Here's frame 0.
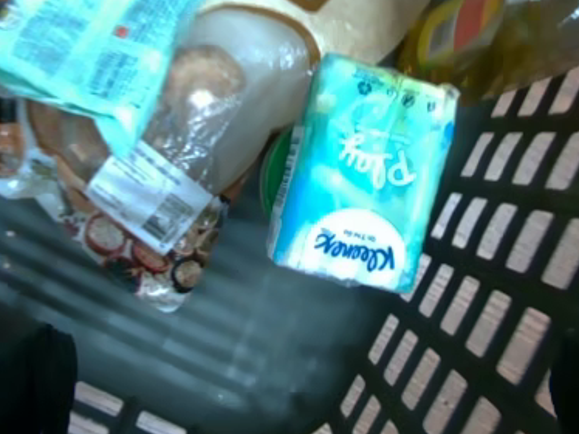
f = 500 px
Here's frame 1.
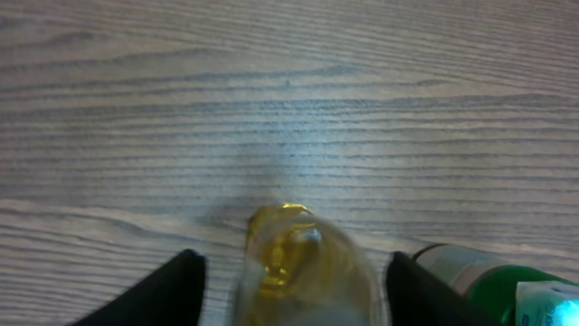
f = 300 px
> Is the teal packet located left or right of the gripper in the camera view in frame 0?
left
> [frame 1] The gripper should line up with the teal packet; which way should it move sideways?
right
